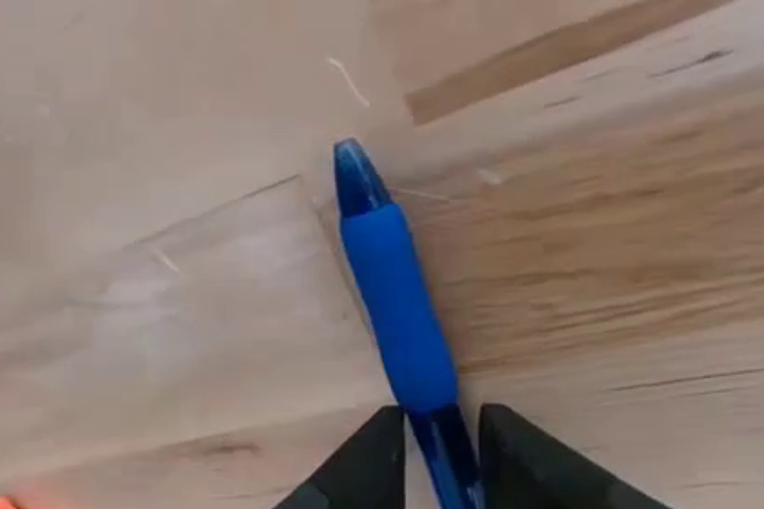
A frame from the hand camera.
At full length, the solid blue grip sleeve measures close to 3.1 cm.
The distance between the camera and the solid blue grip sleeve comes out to 8.0 cm.
